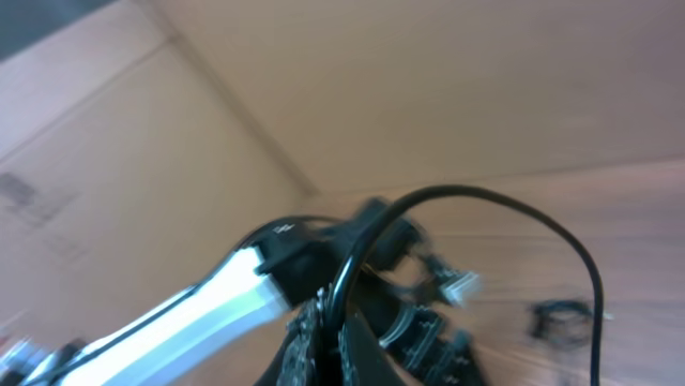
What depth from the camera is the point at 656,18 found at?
448 mm

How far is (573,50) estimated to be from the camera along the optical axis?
521 mm

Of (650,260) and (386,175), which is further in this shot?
(386,175)

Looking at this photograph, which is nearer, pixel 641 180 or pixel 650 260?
pixel 650 260

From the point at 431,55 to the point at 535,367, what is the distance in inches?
20.94

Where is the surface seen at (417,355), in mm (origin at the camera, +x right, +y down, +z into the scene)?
(76, 160, 337)

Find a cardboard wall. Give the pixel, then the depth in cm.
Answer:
[450,87], 66.8 cm

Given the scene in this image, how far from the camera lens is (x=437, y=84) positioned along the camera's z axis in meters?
0.676

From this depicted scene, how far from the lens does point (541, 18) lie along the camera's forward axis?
0.509m

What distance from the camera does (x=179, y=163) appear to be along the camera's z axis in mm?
981

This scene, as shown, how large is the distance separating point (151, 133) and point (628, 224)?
1.065m

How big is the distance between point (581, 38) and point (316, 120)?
0.607 meters

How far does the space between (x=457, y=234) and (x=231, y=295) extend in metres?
0.558

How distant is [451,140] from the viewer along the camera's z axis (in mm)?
769

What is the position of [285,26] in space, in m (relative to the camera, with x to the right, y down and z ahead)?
(-0.118, -0.358, 0.752)

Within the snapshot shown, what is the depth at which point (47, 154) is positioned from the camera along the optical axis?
30.96 inches

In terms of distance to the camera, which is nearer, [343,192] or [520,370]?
[520,370]

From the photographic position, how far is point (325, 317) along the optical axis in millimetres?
80
